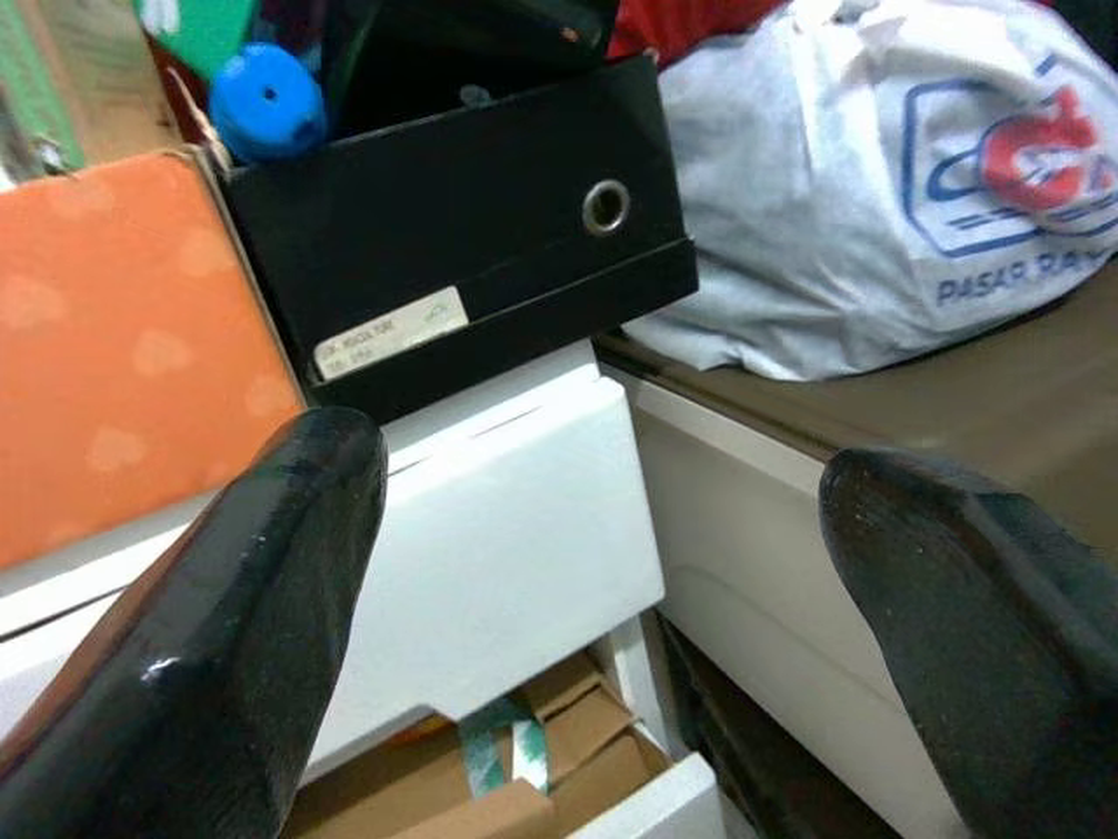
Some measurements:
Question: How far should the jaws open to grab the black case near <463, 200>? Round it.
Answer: 12 centimeters

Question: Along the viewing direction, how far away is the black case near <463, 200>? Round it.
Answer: 31 centimeters

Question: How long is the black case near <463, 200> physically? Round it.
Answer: 20 centimeters

